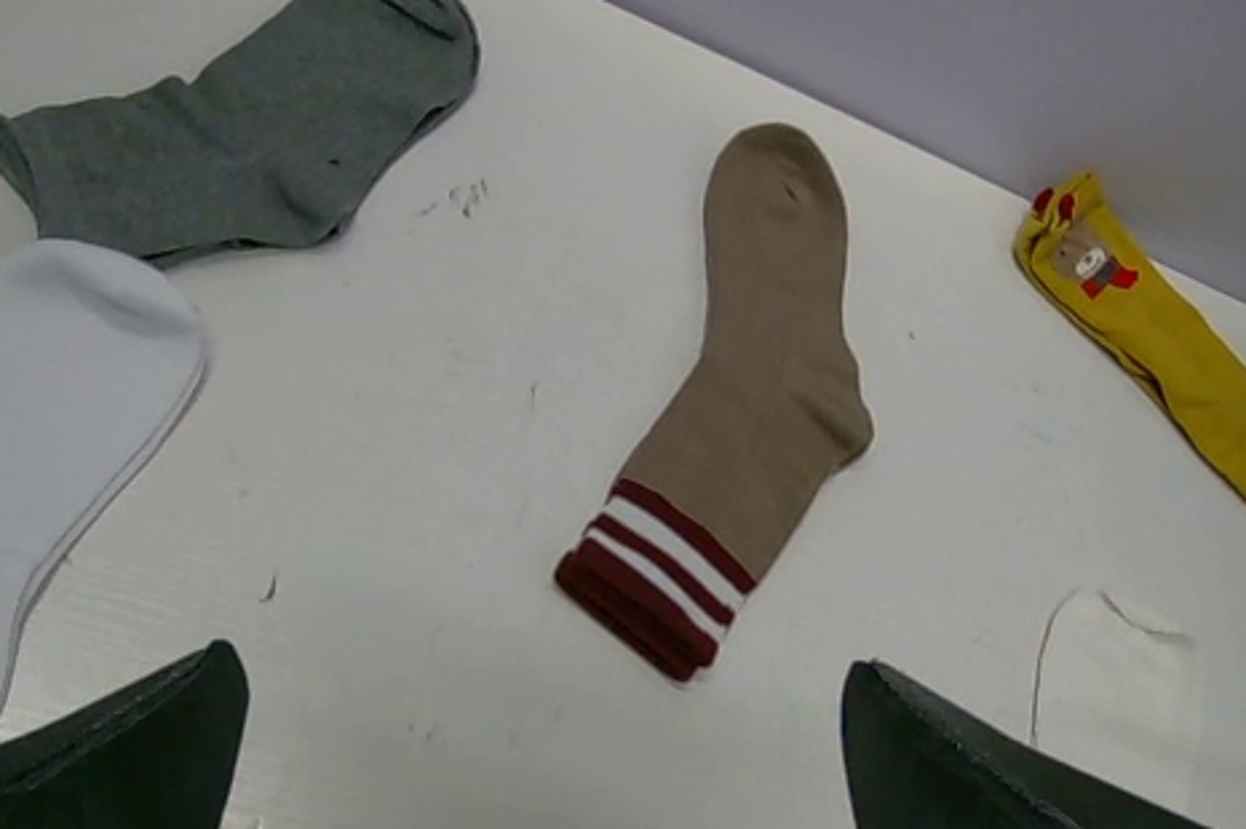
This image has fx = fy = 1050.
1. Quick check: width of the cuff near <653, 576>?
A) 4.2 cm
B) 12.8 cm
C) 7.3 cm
C
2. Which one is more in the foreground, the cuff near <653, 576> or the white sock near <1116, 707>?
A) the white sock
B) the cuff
B
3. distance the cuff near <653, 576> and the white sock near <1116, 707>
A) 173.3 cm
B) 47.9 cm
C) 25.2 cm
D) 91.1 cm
C
